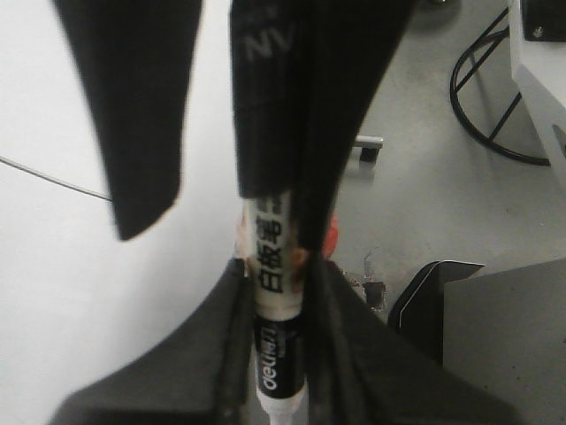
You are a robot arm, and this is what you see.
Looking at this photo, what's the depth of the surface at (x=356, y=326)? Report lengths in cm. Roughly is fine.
about 9 cm
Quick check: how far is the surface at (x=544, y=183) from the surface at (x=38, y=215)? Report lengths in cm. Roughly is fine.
about 140 cm
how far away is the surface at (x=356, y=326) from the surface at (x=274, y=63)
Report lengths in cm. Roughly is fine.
about 5 cm
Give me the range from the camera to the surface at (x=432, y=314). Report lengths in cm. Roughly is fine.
about 98 cm
